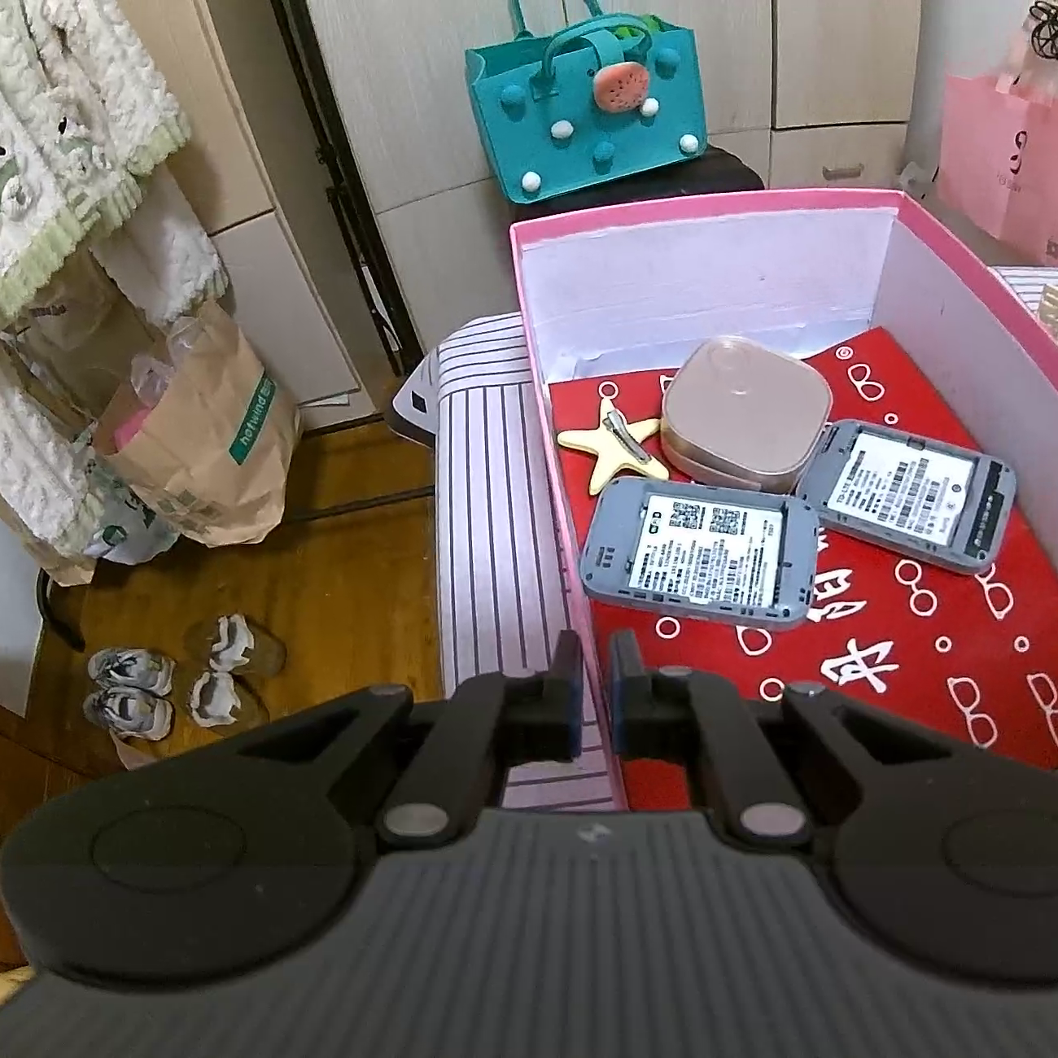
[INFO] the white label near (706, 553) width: 2.4in
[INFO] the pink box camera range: 11.4in
